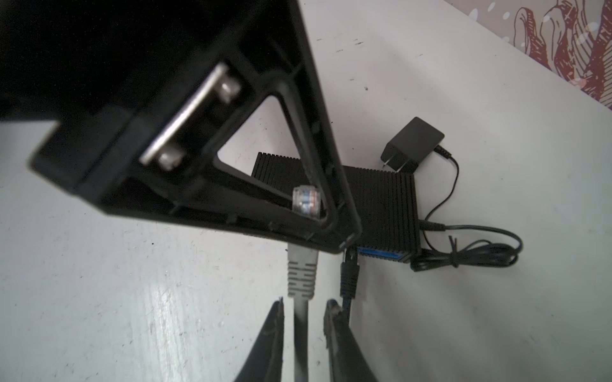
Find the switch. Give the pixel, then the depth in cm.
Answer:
(381,198), 17.7 cm

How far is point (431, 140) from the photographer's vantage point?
20.7 centimetres

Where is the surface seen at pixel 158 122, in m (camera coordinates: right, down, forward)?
(-0.031, -0.013, 0.045)

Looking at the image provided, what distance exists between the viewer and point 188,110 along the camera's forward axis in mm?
47

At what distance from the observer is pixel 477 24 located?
35.7cm

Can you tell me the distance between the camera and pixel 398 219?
16.8 centimetres

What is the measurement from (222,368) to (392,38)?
1.403 feet

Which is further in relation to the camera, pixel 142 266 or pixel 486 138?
pixel 486 138

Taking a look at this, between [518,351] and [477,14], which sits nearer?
[518,351]

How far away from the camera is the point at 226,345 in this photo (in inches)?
5.93

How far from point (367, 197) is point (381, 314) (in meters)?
0.083

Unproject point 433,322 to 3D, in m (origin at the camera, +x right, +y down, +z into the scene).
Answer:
(0.094, 0.093, 0.158)

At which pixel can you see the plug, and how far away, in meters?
[306, 201], 0.083 meters

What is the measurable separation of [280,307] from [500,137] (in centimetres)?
29.5

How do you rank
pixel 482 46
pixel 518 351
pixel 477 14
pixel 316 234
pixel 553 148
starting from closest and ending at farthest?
1. pixel 316 234
2. pixel 518 351
3. pixel 553 148
4. pixel 482 46
5. pixel 477 14

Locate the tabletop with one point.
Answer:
(132,298)

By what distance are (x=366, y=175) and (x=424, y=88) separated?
0.179 m

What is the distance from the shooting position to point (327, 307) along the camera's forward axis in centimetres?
8.7

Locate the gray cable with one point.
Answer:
(300, 330)

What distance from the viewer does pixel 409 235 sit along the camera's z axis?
0.162 metres

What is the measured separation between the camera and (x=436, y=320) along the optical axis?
15.9 centimetres
